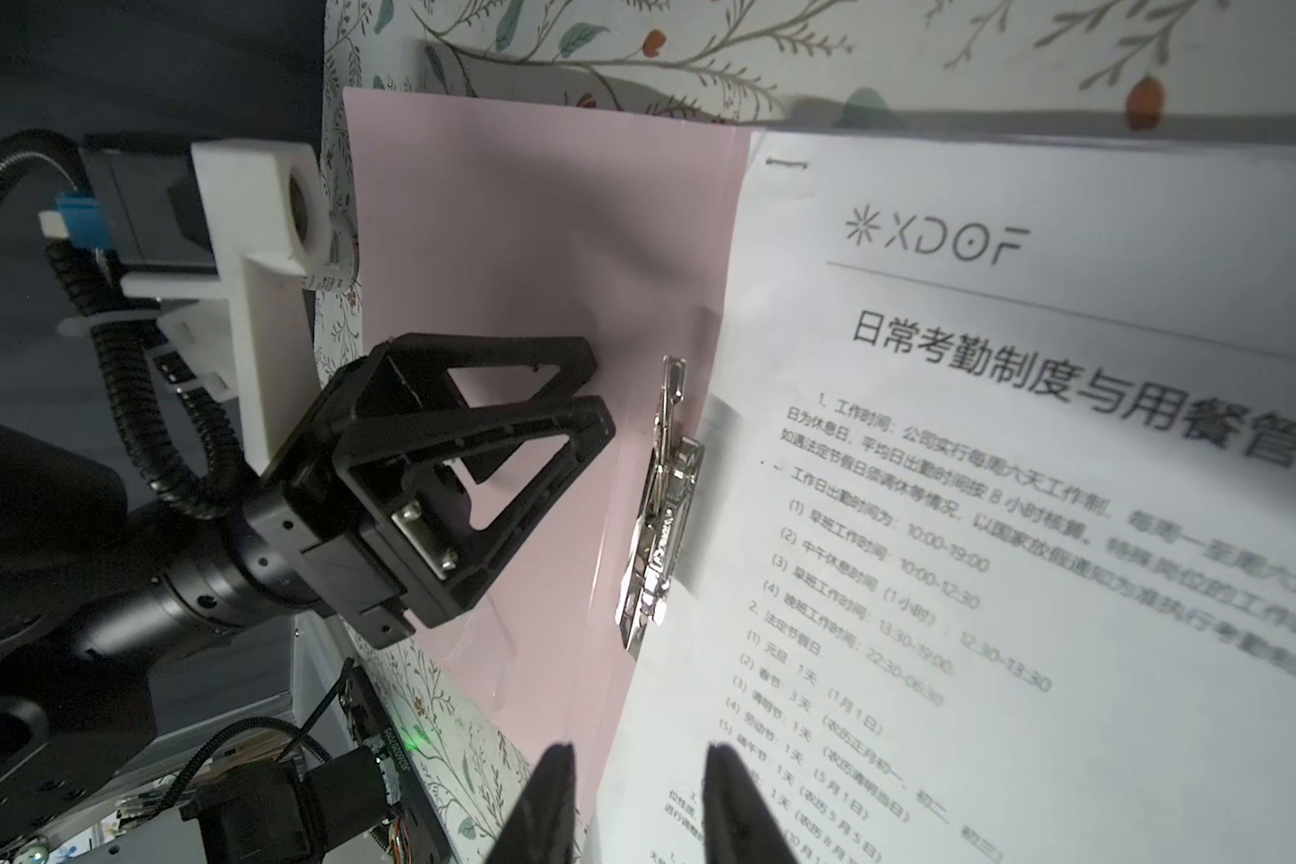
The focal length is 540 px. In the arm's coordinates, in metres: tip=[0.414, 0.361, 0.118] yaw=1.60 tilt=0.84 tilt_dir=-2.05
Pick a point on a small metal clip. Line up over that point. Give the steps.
Small metal clip: at (676, 457)
Going straight down, the gripper lands at: (857, 618)
Error right in the image ≈ -0.071 m
Error up in the image ≈ 0.042 m
Image right, in the arm's axes = (cos(yaw), sin(yaw)) = (cos(1.60), sin(1.60)) = (-0.029, 1.000)
Image up, in the arm's axes = (-sin(yaw), cos(yaw)) = (-1.000, -0.029)
Move = error right × image right + error up × image up = -0.071 × (-0.029, 1.000) + 0.042 × (-1.000, -0.029) = (-0.040, -0.072) m
Goal = tip + move = (0.414, 0.361) + (-0.040, -0.072) = (0.374, 0.289) m
Distance to move = √((-0.040)² + (-0.072)²) = 0.082 m
Lined up before moving (within 0.02 m)? 0.082 ≥ 0.02, so no
